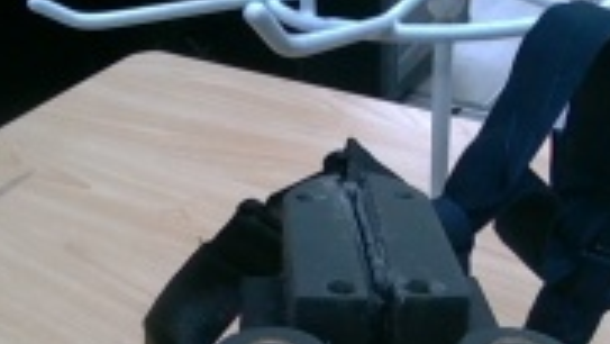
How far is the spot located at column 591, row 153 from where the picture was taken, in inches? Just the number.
6.6

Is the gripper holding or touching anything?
I can't see any distinct object held in the jaws, though some dark material sits right around them and may be touching.

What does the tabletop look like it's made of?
It looks like light-coloured wood or a wood-grain laminate.

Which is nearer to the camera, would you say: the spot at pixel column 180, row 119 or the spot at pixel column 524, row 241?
spot at pixel column 524, row 241

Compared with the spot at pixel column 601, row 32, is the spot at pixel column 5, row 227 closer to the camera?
No

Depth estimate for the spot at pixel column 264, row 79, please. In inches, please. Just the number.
24.1

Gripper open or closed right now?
Closed, or very nearly.

